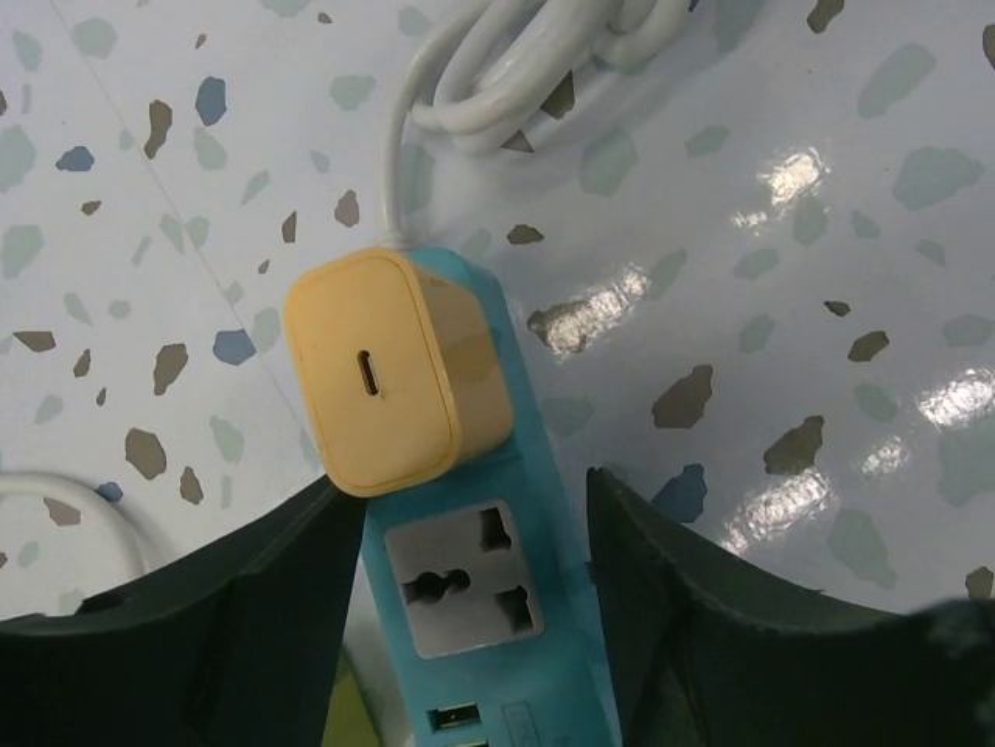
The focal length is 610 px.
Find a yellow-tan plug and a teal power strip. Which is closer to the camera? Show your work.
Yellow-tan plug: at (397, 372), depth ≈ 10.8 cm
Teal power strip: at (538, 467), depth ≈ 15.1 cm
Compare the depths: 10.8 < 15.1
Closer: yellow-tan plug
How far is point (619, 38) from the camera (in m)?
0.16
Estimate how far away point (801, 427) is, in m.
0.16
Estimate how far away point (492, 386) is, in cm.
12.9
